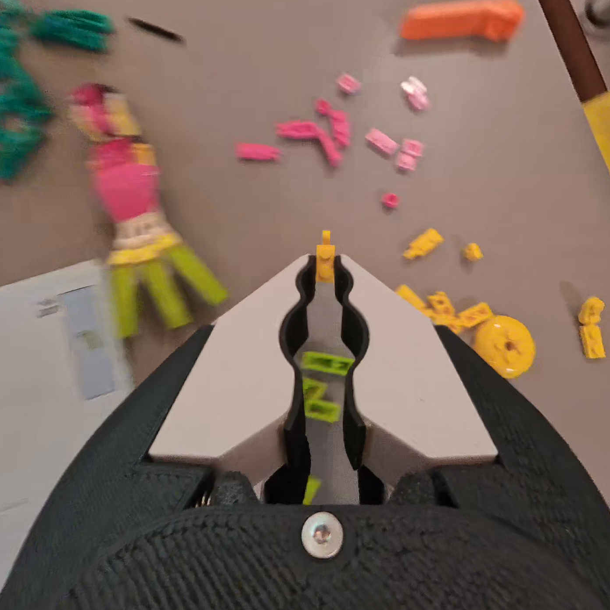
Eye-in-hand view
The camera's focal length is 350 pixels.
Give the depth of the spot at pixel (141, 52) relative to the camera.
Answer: 207 mm
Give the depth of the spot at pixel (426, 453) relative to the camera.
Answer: 64 mm
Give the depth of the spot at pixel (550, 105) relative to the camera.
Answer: 199 mm
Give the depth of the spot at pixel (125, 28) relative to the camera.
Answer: 209 mm
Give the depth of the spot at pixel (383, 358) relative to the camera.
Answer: 85 mm
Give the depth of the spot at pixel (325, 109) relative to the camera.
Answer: 195 mm
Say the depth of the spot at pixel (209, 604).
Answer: 46 mm
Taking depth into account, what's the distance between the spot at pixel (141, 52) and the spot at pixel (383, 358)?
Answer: 231 mm
